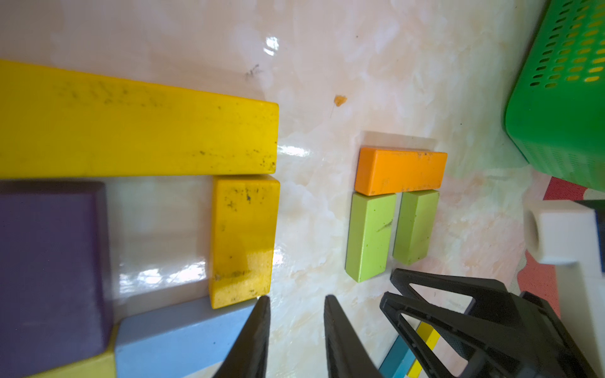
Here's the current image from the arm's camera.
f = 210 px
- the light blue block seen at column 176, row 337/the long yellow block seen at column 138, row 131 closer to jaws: The light blue block
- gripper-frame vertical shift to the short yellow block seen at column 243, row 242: Up: 21 millimeters
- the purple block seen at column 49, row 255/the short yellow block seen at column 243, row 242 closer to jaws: The short yellow block
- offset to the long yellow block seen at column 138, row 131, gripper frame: Left: 54 millimeters; up: 71 millimeters; forward: 8 millimeters
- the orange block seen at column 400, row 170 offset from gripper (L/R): Right: 69 millimeters
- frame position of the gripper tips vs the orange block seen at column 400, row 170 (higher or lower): Lower
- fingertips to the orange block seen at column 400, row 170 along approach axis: 72 millimeters
